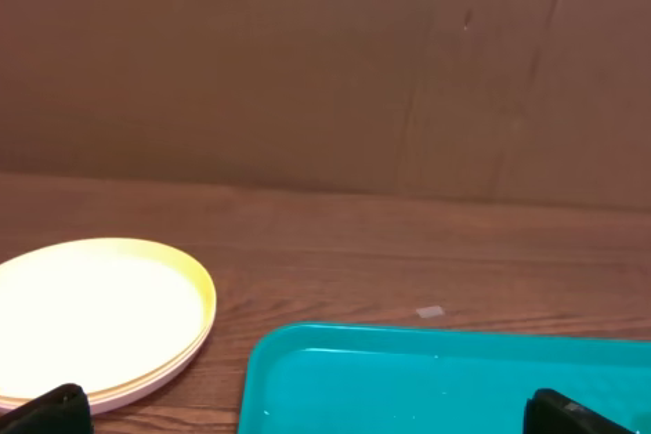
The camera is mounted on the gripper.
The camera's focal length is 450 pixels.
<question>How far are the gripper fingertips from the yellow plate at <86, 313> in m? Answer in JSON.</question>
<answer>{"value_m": 0.303}</answer>
